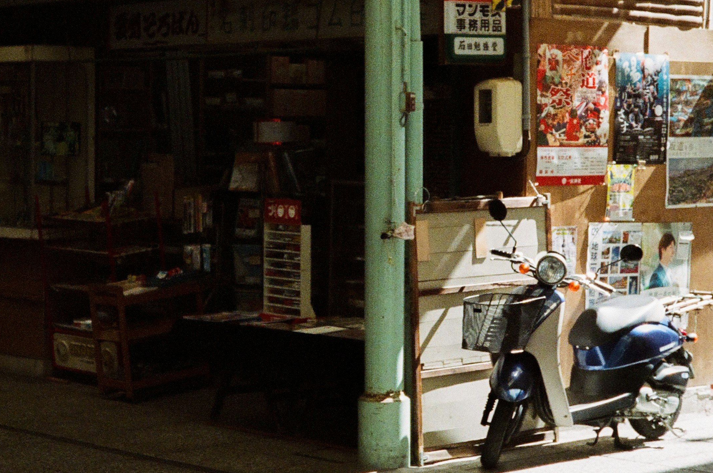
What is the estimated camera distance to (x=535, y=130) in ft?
34.8

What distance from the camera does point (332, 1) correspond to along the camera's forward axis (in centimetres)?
1154

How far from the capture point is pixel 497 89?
33.2 feet

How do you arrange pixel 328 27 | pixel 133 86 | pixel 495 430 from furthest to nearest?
pixel 133 86
pixel 328 27
pixel 495 430

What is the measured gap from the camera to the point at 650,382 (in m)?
10.3

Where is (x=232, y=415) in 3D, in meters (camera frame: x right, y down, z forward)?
(-1.10, 1.59, 11.89)

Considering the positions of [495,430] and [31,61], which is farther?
[31,61]

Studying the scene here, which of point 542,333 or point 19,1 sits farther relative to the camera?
point 19,1

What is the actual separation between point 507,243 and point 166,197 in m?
4.46

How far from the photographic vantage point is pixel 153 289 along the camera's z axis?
1226 cm

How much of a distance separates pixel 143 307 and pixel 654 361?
17.1 feet

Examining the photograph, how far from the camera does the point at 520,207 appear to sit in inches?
409

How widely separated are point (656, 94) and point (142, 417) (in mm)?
5310

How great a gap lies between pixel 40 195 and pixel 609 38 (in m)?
6.64

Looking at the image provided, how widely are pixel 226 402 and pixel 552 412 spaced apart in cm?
383

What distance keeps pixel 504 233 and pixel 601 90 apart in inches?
63.8

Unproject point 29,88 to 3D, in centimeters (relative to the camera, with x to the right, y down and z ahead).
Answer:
(-344, -156, 1418)

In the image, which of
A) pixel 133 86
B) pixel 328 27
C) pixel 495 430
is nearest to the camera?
pixel 495 430

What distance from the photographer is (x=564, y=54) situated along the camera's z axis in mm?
10684

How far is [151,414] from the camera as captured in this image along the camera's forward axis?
11.9 meters

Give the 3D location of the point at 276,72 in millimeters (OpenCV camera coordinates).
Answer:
(-738, -1523, 12349)

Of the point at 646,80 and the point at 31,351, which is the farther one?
the point at 31,351

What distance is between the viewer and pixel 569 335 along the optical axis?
1040 centimetres
